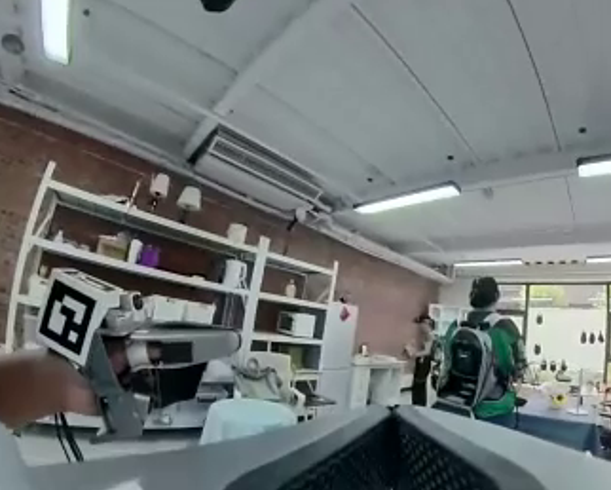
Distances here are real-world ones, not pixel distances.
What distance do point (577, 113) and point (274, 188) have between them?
2992mm

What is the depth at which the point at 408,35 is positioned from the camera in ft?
4.683

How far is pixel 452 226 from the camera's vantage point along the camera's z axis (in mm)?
3858

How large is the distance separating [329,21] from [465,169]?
71.42 inches

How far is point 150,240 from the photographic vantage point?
303.6 centimetres

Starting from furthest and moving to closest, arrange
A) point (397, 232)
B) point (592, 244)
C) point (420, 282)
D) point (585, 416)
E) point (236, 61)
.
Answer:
point (420, 282) → point (397, 232) → point (592, 244) → point (236, 61) → point (585, 416)

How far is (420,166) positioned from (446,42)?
140.5 cm

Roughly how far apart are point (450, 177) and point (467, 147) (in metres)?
0.464

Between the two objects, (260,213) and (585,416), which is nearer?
(585,416)

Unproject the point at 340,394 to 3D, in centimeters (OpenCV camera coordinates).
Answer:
(38.7, 200.5, 355.2)

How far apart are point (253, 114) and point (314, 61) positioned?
3.014 ft

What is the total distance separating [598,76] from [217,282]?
11.273 ft

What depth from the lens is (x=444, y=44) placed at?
4.542 feet

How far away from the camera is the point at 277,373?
8.839ft

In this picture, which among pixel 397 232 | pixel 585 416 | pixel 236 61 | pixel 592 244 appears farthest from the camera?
pixel 397 232

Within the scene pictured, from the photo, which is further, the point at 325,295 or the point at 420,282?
the point at 420,282

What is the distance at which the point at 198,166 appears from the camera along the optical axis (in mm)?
3155

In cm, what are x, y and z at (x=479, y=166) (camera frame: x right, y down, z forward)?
(159.8, -79.9, 232.7)

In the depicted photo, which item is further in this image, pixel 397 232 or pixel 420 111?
pixel 397 232

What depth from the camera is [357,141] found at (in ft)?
8.538

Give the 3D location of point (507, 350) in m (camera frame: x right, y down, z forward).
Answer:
(1.063, 0.576, 1.203)

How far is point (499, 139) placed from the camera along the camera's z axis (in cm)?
191.0

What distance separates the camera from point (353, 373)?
3764mm
